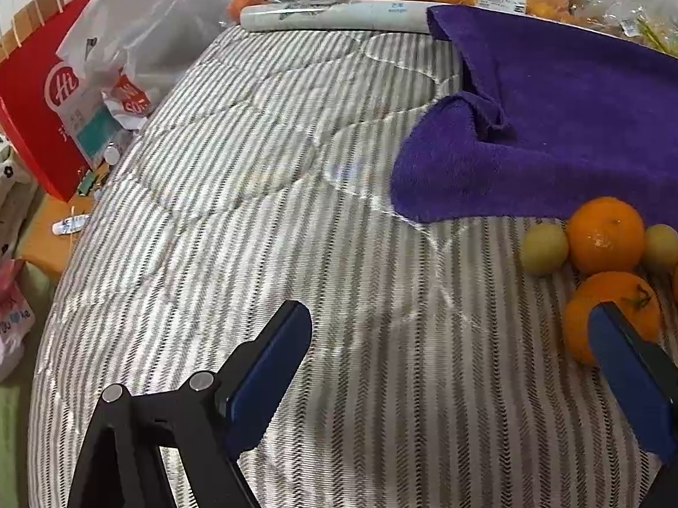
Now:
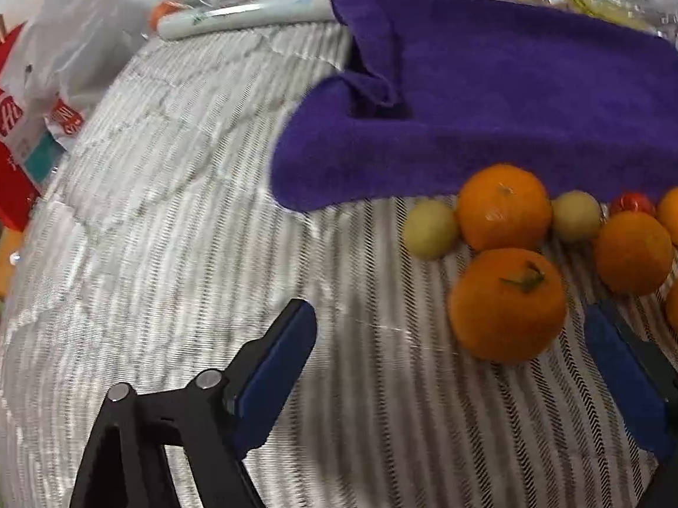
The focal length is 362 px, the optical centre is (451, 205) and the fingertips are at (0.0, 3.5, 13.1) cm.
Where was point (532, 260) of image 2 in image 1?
[638, 283]
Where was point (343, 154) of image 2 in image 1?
[465, 172]
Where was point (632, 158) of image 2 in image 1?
out of view
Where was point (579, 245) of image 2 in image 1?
[659, 272]
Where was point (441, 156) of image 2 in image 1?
[553, 183]
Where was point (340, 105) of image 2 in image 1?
[465, 126]
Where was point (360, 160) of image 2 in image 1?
[478, 179]
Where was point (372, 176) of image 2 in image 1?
[487, 195]
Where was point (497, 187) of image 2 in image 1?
[607, 217]
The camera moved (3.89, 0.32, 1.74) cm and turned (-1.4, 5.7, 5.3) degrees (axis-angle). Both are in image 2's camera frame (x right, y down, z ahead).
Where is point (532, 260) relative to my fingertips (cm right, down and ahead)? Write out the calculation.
Match in image 1: (638, 283)
Lens distortion: too large to triangulate
Depth by eye: about 12.5 cm
Right of the camera = (x - centre x) * depth / focal length = (532 - 451) * 12.5 / 362 = 2.8 cm
Down from the camera = (y - centre y) * depth / focal length = (260 - 205) * 12.5 / 362 = 1.9 cm
Offset = (right, down, depth) - fingertips = (2.8, 1.9, 12.5) - (0.0, 3.5, 13.1) = (2.8, -1.6, -0.6) cm
Would closing now pinch that exact spot? maybe
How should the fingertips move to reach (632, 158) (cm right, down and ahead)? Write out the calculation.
Match in image 1: out of view, so can't triangulate
Depth by eye: about 17.9 cm
Right of the camera: about 9.9 cm
Down from the camera: about -2.6 cm
Offset = (right, down, depth) - fingertips = (9.9, -2.6, 17.9) - (0.0, 3.5, 13.1) = (9.9, -6.1, 4.8) cm
Would closing now pinch that exact spot? no
